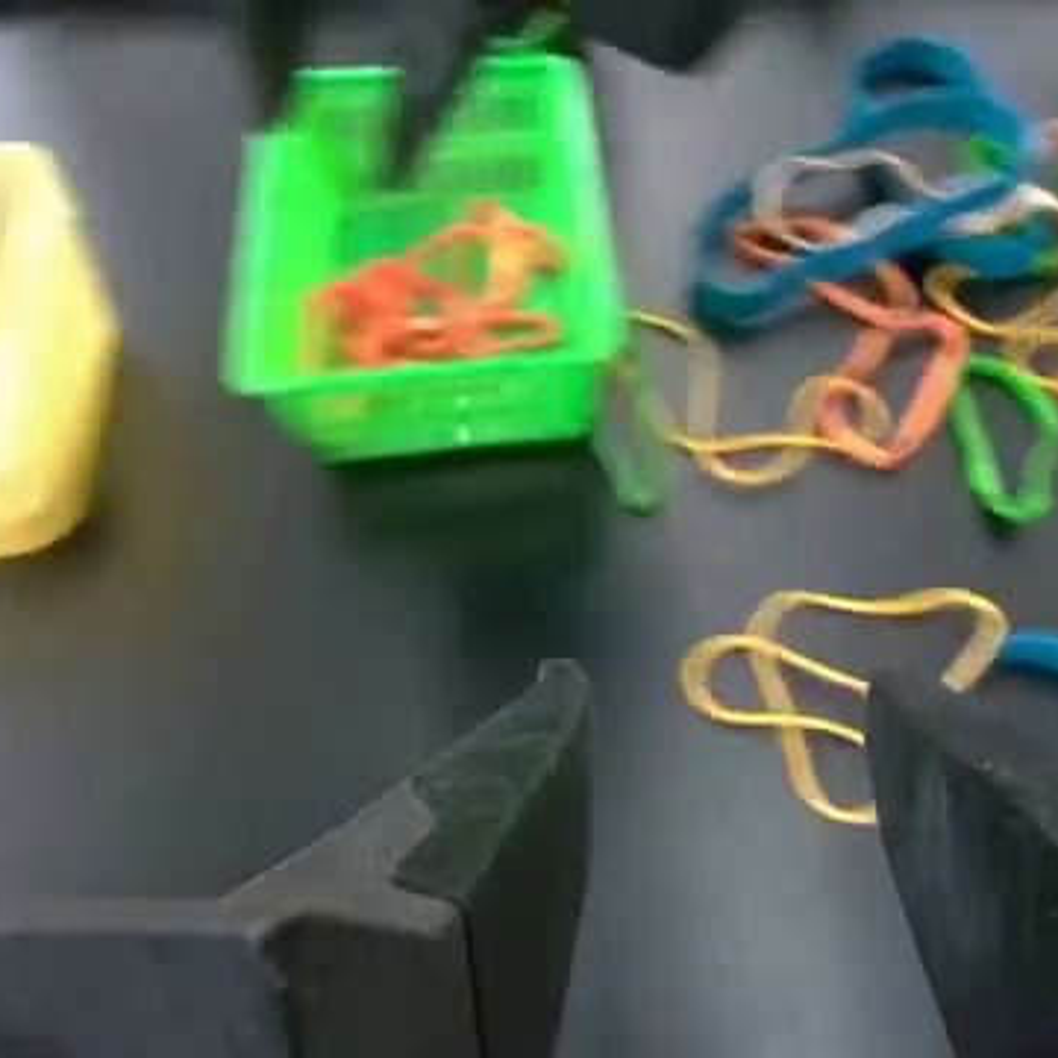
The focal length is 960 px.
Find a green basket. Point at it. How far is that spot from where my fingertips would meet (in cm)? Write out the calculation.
Where the fingertips would meet: pixel (737, 704), depth ≈ 11.0 cm
Green basket: pixel (324, 221), depth ≈ 35.5 cm
Forward = object depth − fingertip depth = 35.5 − 11.0 = 24.5 cm
Right of the fingertips ≈ -13.2 cm
Down from the fingertips ≈ -13.7 cm
Total distance = √(forward² + right² + down²) = √(24.5² + (-13.2)² + (-13.7)²) = 31.0 cm
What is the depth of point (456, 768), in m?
0.078
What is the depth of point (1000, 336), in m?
0.361
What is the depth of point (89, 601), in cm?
29.8
